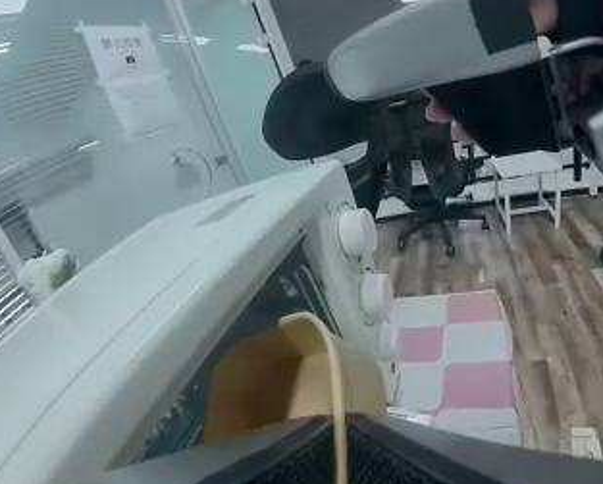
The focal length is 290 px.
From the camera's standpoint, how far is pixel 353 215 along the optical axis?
216 mm

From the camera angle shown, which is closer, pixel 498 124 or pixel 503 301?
pixel 498 124

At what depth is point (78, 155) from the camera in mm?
811

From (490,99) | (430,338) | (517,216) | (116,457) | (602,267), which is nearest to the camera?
(116,457)

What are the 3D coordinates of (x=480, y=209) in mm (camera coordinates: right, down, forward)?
(1357, -269, 1974)

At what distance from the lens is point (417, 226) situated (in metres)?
2.08

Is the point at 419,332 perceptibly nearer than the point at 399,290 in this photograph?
Yes

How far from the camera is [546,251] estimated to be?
1.35 m

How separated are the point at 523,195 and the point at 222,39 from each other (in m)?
2.31

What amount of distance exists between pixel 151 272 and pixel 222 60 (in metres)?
1.78

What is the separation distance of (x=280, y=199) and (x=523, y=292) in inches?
60.66

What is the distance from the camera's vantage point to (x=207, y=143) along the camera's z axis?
134.7 cm

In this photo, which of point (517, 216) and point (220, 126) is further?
point (517, 216)

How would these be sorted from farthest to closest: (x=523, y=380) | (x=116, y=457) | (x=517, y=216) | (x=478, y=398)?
1. (x=517, y=216)
2. (x=523, y=380)
3. (x=478, y=398)
4. (x=116, y=457)

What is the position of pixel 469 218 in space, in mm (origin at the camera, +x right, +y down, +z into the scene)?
(1177, -178, 1855)

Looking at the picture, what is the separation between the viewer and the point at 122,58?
954mm

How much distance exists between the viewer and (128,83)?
0.98 m

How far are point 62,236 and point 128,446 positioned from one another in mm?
953

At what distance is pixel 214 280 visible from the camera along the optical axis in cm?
11.1

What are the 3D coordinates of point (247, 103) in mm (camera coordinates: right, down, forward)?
(-337, -850, 1706)

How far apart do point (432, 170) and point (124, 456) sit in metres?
1.75

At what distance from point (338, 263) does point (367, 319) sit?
68 millimetres

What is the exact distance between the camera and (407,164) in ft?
5.40
